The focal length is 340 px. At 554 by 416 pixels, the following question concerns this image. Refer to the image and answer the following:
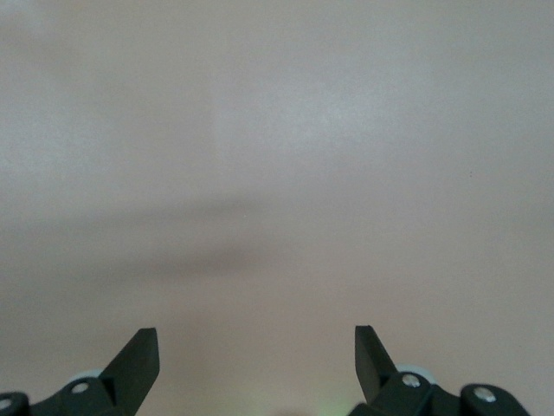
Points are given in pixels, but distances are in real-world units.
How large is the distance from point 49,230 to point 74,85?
0.274m

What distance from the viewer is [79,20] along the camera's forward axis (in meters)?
0.567

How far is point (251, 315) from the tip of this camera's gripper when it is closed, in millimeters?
529

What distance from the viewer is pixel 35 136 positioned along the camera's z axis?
0.599 m

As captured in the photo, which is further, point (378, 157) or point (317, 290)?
point (317, 290)

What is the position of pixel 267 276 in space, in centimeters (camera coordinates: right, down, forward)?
(-2.4, 13.2, 65.5)

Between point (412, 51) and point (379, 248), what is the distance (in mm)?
360

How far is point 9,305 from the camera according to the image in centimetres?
65.5

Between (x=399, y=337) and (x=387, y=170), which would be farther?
(x=399, y=337)

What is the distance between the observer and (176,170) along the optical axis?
615 mm

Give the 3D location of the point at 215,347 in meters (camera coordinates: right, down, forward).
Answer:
(-0.131, 0.280, 0.680)

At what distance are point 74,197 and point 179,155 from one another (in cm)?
21.5

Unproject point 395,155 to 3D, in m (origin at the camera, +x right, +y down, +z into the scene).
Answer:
(0.214, -0.099, 0.616)

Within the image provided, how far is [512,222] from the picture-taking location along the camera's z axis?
64.2cm

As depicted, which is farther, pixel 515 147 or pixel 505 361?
pixel 505 361

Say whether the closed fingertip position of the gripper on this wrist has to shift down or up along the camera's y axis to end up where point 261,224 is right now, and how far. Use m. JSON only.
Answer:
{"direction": "up", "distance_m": 0.030}

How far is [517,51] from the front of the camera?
0.586 metres

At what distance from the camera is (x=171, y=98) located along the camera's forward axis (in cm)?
59.3

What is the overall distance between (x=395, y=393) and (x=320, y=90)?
56.1 cm

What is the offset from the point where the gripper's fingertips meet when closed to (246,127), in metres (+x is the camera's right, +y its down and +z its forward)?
(-0.049, -0.206, 0.440)

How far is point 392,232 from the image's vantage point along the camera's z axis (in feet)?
2.108

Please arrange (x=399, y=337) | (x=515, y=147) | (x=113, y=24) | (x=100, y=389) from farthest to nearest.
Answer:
(x=399, y=337) → (x=515, y=147) → (x=113, y=24) → (x=100, y=389)

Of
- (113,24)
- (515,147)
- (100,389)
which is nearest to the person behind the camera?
(100,389)

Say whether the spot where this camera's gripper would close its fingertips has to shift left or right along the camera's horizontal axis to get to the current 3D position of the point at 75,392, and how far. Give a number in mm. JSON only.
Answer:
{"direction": "left", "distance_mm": 52}

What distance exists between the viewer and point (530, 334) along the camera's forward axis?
68.5 centimetres

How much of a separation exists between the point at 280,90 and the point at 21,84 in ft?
1.500

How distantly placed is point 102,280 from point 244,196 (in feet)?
1.068
